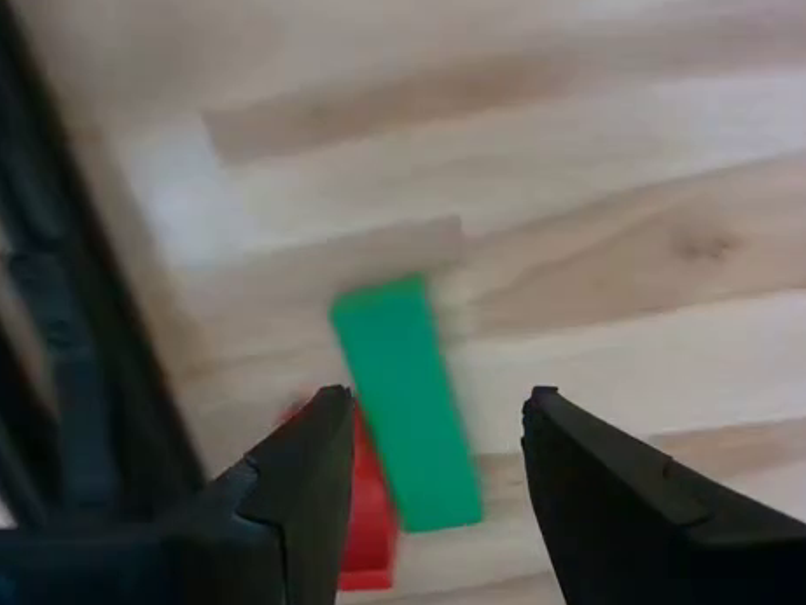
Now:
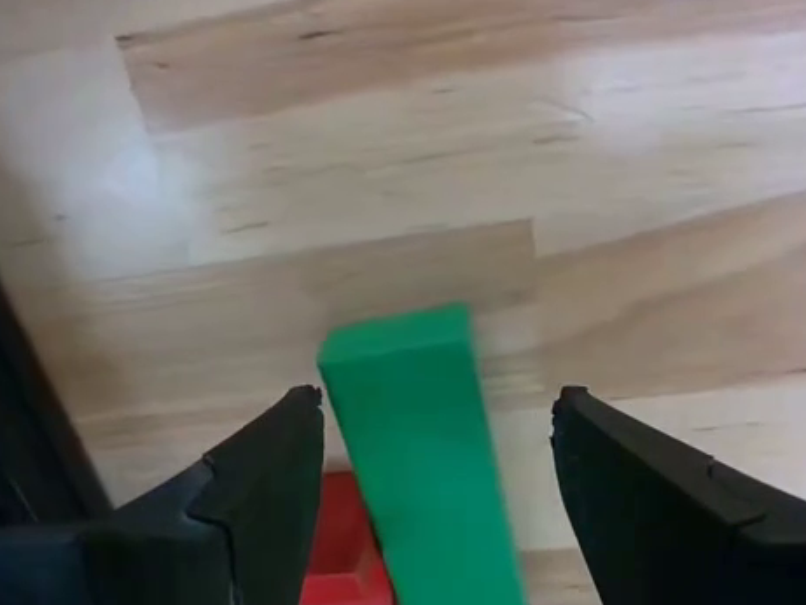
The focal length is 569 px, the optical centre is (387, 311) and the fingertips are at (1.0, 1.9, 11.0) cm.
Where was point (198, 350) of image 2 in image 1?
[249, 311]
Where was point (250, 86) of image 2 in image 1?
[283, 139]
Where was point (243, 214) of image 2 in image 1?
[276, 219]
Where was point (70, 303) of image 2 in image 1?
[167, 283]
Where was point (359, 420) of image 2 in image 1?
[359, 356]
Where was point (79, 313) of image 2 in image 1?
[172, 290]
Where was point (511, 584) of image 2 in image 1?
[469, 483]
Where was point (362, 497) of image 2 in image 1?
[362, 413]
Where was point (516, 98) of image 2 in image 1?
[449, 139]
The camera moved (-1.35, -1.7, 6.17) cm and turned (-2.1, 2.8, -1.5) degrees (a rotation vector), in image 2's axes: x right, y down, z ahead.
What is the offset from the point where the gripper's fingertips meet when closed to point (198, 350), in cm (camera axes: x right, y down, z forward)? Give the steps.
Same point in image 1: (249, 311)
Lens distortion: small
Corrected for the turn = (249, 311) rotated by (2.1, -2.8, 1.5) degrees = (219, 286)
Parallax in y = 286 − 350 = -64 px
Pixels from centre = 286 − 311 = -25 px
Depth = (focal length × move down − pixels from centre × move ahead) / parallax = (569 × (-1.7) − (-25) × 6.17) / (-64) = (-967.3 − (-154.25)) / (-64) = -813.05 / (-64) = 12.7 cm
Right of the camera = (x − centre x) × depth / focal length = (198 − 387) × 12.7 / 569 = -4.2 cm
Down from the camera = (y − centre y) × depth / focal length = (350 − 311) × 12.7 / 569 = 0.9 cm
Offset = (right, down, depth) − fingertips = (-4.2, 0.9, 12.7) − (1.0, 1.9, 11.0) = (-5.2, -1.0, 1.7) cm
Would closing now pinch that exact spot? no
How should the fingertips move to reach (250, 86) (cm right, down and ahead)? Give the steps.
Same point in image 1: (283, 139)
Lens distortion: small
Corrected for the turn = (283, 139) rotated by (2.1, -2.8, 1.5) degrees = (257, 111)
Parallax in y = 111 − 86 = 25 px
Pixels from centre = 111 − 311 = -200 px
Depth = (focal length × move down − pixels from centre × move ahead) / parallax = (569 × (-1.7) − (-200) × 6.17) / 25 = (-967.3 − (-1234)) / 25 = 266.7 / 25 = 10.7 cm
Right of the camera = (x − centre x) × depth / focal length = (250 − 387) × 10.7 / 569 = -2.6 cm
Down from the camera = (y − centre y) × depth / focal length = (86 − 311) × 10.7 / 569 = -4.2 cm
Offset = (right, down, depth) − fingertips = (-2.6, -4.2, 10.7) − (1.0, 1.9, 11.0) = (-3.6, -6.1, -0.3) cm
Would closing now pinch that exact spot? no
